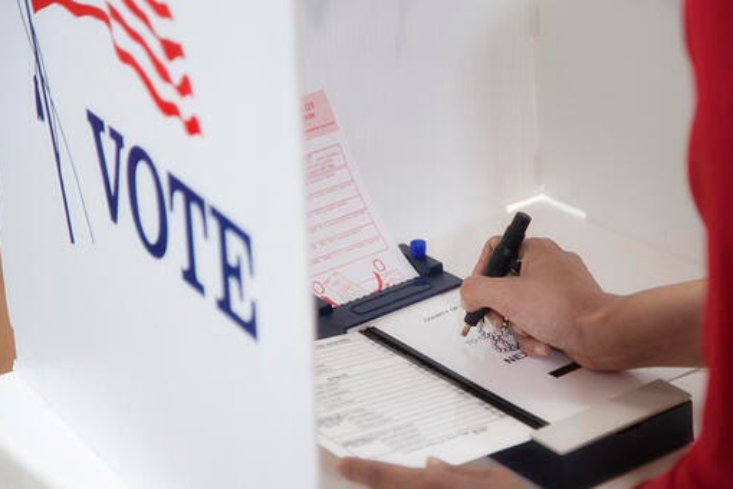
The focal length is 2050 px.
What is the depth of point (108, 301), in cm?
146.2
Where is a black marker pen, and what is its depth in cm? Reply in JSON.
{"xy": [500, 262], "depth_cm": 164.9}
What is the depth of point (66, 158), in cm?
147.3
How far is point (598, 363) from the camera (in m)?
1.568
